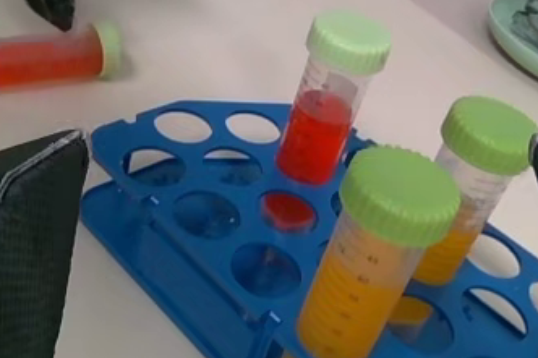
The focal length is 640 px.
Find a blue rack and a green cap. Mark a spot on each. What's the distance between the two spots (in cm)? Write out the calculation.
Blue rack: pixel (180, 221), depth ≈ 26.7 cm
Green cap: pixel (396, 191), depth ≈ 18.2 cm
Offset in the image plane ≈ 7.4 cm
Depth offset = 26.7 − 18.2 = 8.5 cm
Straight-line distance = √(offset in the image plane² + depth offset²) = √(7.4² + 8.5²) = 11.3 cm
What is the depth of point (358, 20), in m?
0.273
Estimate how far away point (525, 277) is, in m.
0.281
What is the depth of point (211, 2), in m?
0.532
